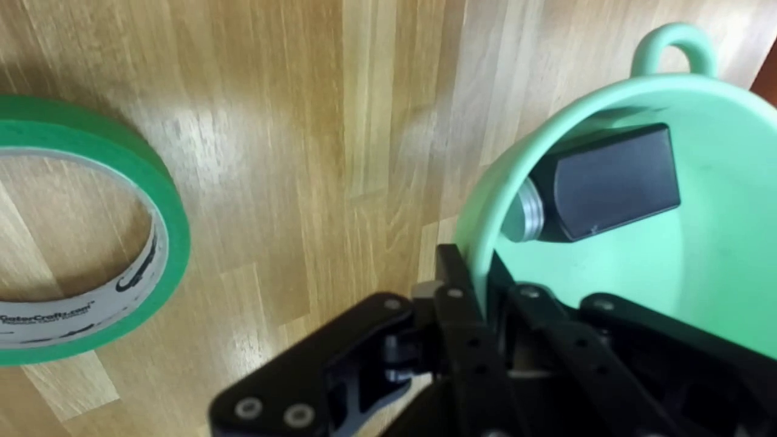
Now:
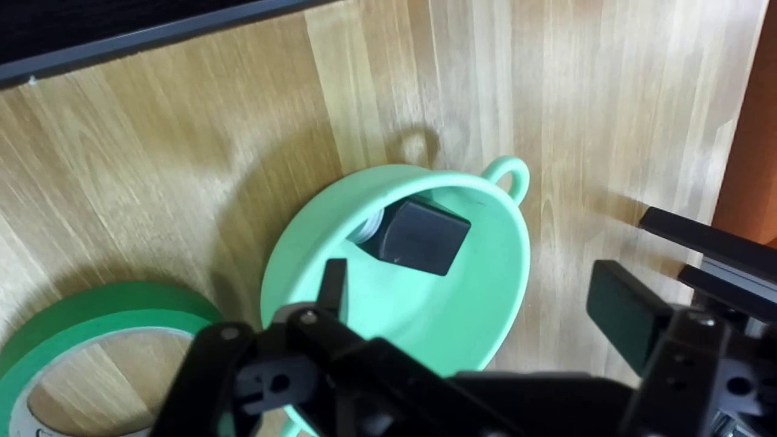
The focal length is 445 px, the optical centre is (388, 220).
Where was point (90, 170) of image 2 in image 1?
out of view
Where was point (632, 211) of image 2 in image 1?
hidden
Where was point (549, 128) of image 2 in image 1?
[568, 65]
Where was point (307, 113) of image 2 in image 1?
out of view
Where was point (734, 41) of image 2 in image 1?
[756, 33]
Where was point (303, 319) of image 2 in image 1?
on the gripper
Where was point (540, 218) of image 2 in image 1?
hidden
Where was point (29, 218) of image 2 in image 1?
out of view
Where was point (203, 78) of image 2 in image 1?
out of view
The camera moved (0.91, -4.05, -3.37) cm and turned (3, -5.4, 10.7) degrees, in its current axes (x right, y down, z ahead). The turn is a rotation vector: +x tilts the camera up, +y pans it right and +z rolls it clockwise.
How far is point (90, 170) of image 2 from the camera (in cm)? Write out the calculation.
In image 1: out of view, so can't triangulate
Estimated depth ≈ 17.5 cm
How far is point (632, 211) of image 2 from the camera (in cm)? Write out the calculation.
In image 1: hidden, so can't triangulate
Estimated depth ≈ 41.5 cm
